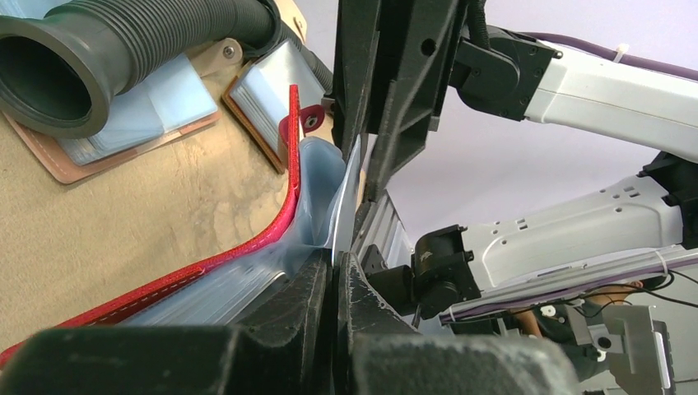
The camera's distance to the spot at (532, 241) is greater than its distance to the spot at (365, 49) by 20 cm.
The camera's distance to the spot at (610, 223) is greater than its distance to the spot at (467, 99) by 6 cm.
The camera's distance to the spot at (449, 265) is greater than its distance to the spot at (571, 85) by 12 cm.
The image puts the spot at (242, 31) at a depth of 34 cm.
